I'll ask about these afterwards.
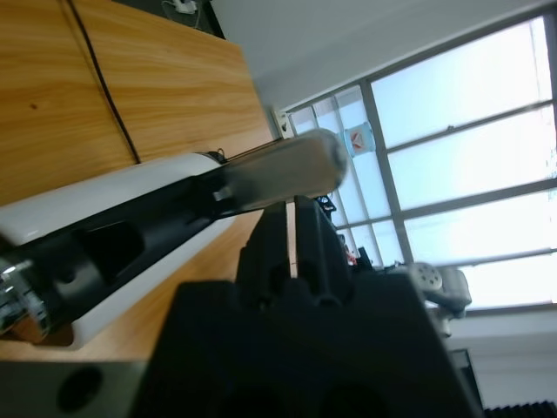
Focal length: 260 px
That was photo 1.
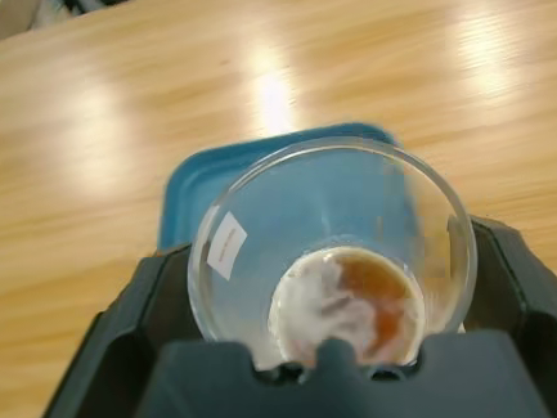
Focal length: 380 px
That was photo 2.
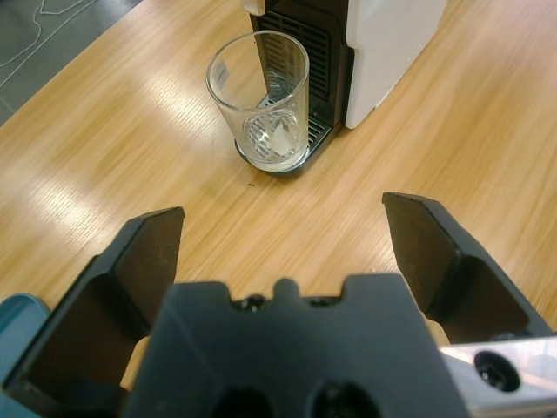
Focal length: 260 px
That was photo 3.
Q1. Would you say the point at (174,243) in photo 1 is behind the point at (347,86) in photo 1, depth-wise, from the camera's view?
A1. No.

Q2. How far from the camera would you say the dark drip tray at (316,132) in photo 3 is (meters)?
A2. Around 0.26 meters.

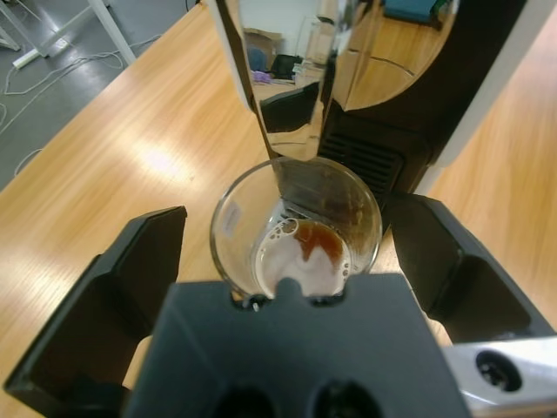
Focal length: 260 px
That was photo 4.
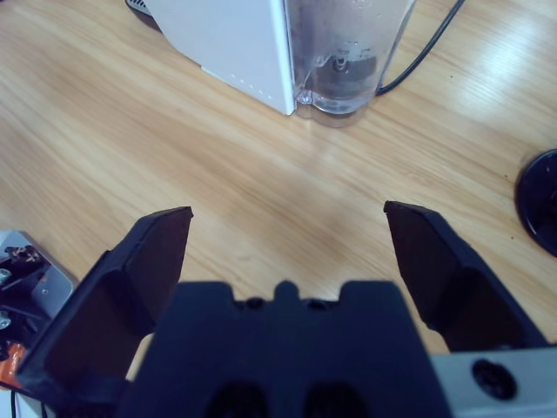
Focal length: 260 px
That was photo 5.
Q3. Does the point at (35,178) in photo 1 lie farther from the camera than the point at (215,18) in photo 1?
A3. No.

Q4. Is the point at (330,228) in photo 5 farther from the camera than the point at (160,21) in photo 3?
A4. No.

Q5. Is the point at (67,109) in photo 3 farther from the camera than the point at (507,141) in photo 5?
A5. Yes.

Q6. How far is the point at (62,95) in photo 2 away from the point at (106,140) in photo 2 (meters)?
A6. Around 0.09 meters.

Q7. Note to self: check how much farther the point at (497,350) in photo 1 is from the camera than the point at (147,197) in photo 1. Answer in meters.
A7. Around 2.34 meters.

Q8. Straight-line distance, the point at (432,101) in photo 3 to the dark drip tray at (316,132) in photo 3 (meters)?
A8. Around 0.14 meters.

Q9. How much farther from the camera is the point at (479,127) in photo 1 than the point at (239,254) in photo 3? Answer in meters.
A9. 1.84 meters.

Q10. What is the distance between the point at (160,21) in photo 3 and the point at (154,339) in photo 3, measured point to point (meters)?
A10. Around 0.49 meters.

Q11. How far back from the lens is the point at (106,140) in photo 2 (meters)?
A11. Around 0.36 meters.

